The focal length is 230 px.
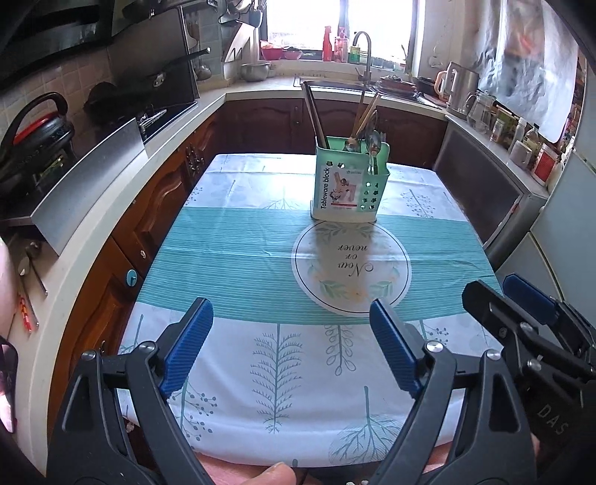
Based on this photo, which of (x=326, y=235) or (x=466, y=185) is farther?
(x=466, y=185)

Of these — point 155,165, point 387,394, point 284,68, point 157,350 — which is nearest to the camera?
point 157,350

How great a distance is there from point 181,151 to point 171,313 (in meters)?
0.474

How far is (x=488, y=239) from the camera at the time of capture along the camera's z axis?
2.071 ft

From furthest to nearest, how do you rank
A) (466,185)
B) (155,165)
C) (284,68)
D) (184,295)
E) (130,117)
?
(284,68) → (466,185) → (130,117) → (155,165) → (184,295)

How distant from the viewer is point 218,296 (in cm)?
31.1

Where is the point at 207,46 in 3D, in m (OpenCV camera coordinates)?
(-0.407, -0.902, 0.770)

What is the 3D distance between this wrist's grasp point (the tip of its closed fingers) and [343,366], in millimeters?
183

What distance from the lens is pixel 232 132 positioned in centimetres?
96.4

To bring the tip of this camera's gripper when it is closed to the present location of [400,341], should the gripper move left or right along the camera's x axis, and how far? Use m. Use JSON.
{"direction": "right", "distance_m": 0.044}

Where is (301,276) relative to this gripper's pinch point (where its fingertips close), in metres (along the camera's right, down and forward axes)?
(0.014, 0.027, 0.209)

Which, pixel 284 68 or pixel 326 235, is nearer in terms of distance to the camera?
pixel 326 235

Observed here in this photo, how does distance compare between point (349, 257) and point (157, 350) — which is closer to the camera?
point (157, 350)

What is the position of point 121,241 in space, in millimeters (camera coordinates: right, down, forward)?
(-334, 13, 358)

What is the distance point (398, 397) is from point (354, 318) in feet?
0.421

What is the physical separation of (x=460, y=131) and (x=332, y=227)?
872 mm

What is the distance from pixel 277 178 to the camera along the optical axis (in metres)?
0.517

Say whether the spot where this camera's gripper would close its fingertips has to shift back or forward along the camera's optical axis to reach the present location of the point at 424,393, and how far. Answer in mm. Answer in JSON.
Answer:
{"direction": "back", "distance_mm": 81}

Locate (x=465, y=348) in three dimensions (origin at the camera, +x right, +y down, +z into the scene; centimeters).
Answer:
(26.1, 17.1, 24.1)

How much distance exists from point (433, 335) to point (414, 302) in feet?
0.201

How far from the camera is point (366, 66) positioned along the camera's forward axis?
1.052m

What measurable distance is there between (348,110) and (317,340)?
3.106 feet

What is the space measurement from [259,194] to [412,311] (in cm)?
36.6

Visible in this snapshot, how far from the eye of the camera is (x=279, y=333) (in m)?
0.277

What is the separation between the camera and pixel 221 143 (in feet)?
2.999

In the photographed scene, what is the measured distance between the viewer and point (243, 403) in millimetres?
211

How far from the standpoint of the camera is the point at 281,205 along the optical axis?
1.482 ft
